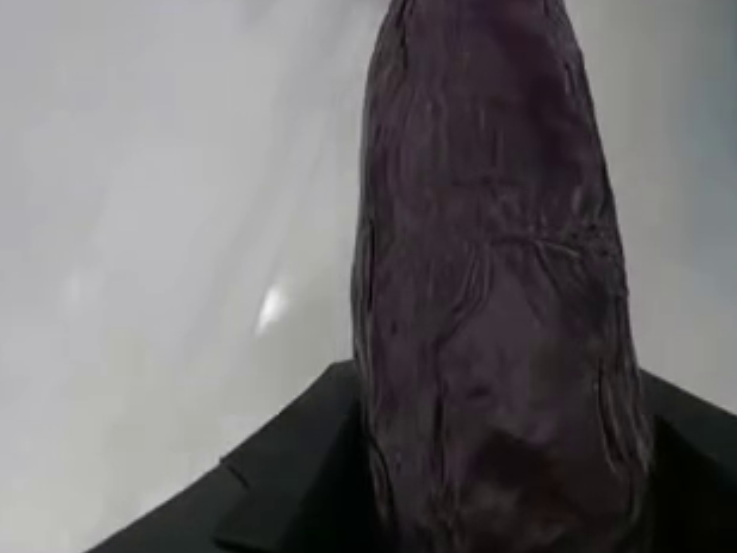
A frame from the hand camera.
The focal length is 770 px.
Farther one, the surface at 719,380 or the surface at 478,277?
the surface at 719,380

How far is it from the eggplant at 490,272 over to the surface at 714,91 (centimetres)?
27.7 centimetres

How far is the eggplant at 490,272 from me, looking through this camera (centimetres)?
7.9 centimetres

What is the distance between the camera and the surface at 664,287 (centimetres)?
25.0 centimetres

Next: the surface at 456,499 or the surface at 714,91, which is closer to the camera?
the surface at 456,499

How far is the surface at 590,327 located from the surface at 719,380 (centimetres)?
18.0 centimetres

What distance separates the surface at 652,327 from the camera (centimetres)?
23.9 centimetres

Depth reading at the surface at 590,327 (centimetres)?
7.6 centimetres

